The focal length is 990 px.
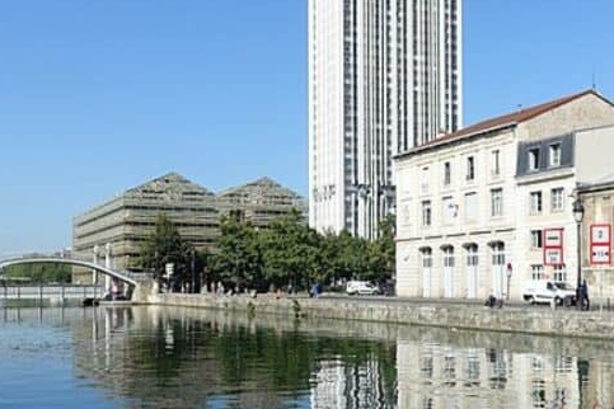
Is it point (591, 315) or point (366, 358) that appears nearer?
point (366, 358)

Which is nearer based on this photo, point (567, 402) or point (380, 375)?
point (567, 402)

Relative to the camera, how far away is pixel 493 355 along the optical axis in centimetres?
3001

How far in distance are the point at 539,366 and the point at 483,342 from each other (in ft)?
34.6

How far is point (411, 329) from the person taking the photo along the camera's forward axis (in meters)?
46.6

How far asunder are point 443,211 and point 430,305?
78.9ft

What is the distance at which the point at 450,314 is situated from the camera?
45.6m

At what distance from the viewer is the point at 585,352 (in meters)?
31.0

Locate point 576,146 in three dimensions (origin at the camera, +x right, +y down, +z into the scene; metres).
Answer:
(16.50, -3.52, 60.49)

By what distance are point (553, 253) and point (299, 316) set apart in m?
18.6

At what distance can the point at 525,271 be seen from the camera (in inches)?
2549

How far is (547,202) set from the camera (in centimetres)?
6273

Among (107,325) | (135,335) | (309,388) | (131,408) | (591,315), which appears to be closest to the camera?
(131,408)

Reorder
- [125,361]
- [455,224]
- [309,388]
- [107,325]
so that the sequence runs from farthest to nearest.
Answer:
1. [455,224]
2. [107,325]
3. [125,361]
4. [309,388]

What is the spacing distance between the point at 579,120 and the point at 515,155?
4.80 meters

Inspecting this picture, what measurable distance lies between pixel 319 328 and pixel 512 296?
21061 mm

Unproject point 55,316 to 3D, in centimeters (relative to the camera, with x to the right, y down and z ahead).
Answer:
(-1942, 872, 7666)

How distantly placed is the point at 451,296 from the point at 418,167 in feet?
36.2

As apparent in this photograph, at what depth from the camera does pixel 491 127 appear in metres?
68.7

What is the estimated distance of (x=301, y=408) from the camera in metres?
17.3

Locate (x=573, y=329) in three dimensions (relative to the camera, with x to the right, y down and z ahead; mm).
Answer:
(10251, 4806, 37554)

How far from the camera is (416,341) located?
3784 cm

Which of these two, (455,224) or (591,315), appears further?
(455,224)
